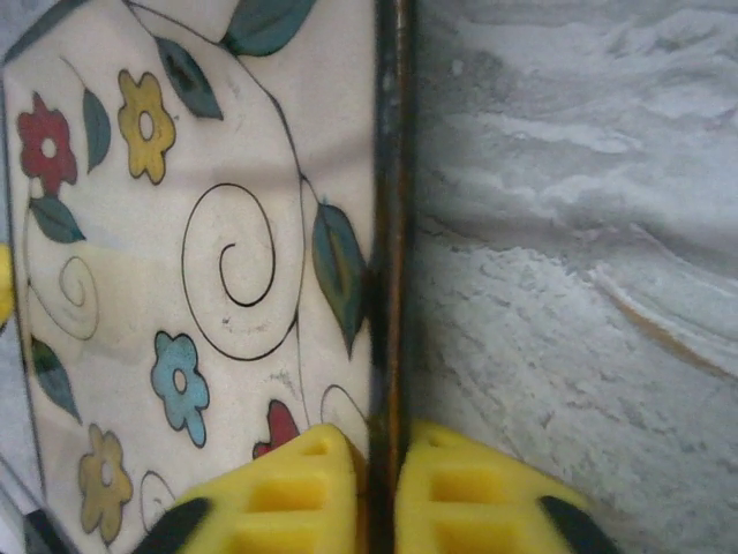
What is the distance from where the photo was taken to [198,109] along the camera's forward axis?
11.6 cm

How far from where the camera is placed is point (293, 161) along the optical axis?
99 millimetres

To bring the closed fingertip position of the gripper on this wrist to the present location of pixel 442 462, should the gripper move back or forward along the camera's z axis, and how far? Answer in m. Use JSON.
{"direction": "back", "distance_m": 0.020}

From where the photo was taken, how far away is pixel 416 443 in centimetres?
8.2

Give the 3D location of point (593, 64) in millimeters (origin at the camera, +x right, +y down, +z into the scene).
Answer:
(35, -34, 71)

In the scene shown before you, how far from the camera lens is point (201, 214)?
122 mm

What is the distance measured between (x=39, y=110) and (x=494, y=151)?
0.580 ft

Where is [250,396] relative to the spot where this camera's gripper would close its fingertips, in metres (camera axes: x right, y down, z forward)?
(-0.033, -0.004, 0.026)

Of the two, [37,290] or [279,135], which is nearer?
[279,135]

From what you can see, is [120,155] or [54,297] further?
[54,297]

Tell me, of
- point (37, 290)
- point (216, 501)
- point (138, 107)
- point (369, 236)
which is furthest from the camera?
point (37, 290)

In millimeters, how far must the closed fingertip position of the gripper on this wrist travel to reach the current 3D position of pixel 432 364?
21

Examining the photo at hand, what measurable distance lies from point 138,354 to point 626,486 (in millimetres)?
144

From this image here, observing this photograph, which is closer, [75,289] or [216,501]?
[216,501]

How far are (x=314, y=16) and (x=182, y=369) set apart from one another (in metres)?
0.104

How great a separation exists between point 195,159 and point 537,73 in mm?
88

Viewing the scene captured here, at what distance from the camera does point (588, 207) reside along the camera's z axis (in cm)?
7.4

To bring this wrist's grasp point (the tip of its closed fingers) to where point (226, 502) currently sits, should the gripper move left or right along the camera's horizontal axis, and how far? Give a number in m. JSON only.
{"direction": "left", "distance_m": 0.021}

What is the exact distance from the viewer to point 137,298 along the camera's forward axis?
0.148 m

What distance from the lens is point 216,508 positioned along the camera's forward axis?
6.1 cm

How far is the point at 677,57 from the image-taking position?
0.064 m

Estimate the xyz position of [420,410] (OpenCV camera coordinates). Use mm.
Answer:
(11, 29, 99)

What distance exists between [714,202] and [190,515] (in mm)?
84

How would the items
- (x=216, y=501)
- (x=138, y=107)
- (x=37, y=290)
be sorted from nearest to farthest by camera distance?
(x=216, y=501) < (x=138, y=107) < (x=37, y=290)

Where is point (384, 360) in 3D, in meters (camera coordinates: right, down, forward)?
(0.003, 0.015, 0.082)

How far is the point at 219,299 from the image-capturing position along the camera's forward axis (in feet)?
0.401
